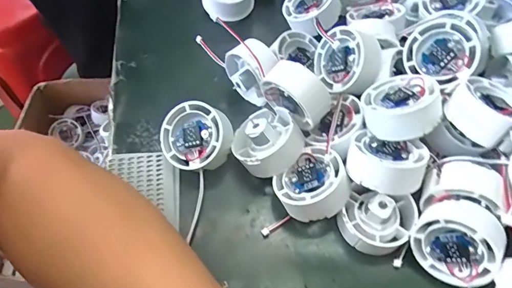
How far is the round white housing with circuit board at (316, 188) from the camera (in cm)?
29.2
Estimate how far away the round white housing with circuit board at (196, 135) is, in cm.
31.4
